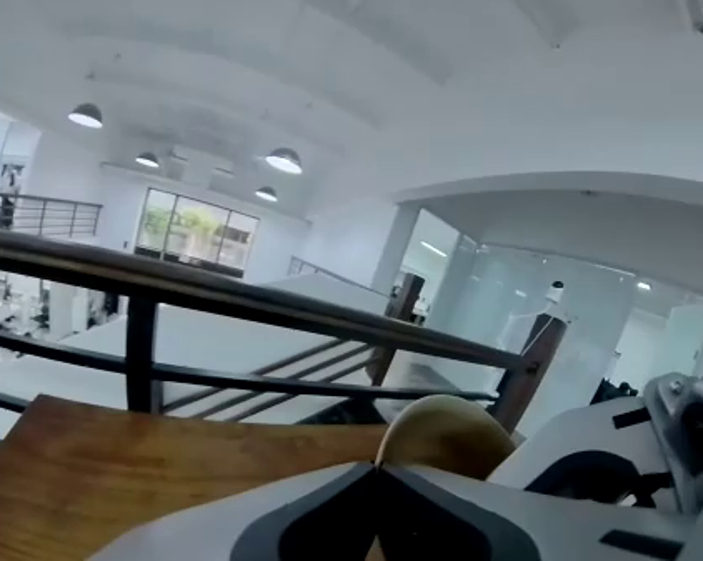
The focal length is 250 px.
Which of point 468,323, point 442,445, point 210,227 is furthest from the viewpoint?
point 210,227

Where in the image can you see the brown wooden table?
(94, 475)

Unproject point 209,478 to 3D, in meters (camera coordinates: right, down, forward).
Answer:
(-0.248, 0.312, 0.307)

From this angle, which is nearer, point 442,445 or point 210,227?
point 442,445

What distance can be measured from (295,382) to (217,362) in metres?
1.600

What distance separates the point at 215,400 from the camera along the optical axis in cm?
191.6

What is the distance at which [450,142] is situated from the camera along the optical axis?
232.1 centimetres

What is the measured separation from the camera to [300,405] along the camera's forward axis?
2.149 meters

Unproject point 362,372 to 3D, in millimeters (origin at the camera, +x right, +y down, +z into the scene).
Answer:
(104, 939, 2464)

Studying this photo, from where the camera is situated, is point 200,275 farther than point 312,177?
No

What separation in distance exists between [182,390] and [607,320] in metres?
4.409

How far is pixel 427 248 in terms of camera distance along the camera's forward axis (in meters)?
4.173

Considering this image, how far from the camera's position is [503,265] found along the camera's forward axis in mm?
3584

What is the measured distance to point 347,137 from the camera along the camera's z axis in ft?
14.589

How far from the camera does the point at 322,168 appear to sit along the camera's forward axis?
567.5 cm

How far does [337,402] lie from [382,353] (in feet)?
2.155

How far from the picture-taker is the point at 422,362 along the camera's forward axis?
394.1 centimetres

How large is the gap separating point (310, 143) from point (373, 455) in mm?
5481

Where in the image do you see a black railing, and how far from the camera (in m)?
(144,308), 0.449 m

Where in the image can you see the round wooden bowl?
(445, 428)
